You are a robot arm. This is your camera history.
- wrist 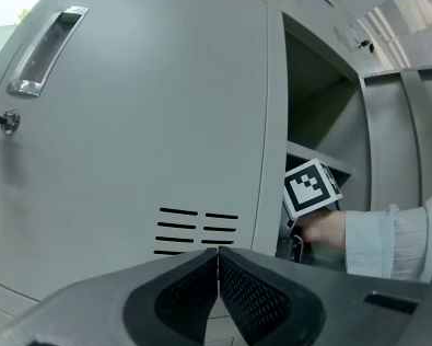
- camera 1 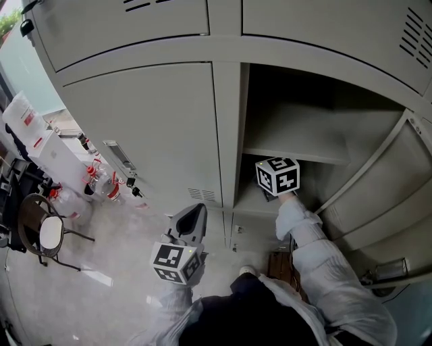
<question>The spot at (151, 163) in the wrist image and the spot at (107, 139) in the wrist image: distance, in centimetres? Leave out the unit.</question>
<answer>3.7</answer>
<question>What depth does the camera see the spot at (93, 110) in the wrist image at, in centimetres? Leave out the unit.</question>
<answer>10.2</answer>
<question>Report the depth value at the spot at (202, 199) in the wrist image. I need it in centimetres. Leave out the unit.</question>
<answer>12.9</answer>
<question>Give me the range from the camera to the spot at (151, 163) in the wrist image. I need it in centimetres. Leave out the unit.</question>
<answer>11.7</answer>
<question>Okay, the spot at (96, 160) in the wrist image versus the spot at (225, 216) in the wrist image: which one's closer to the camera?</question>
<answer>spot at (96, 160) in the wrist image</answer>
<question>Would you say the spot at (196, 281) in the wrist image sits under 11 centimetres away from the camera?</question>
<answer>Yep</answer>
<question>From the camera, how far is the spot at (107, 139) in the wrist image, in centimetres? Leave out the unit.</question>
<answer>10.5</answer>
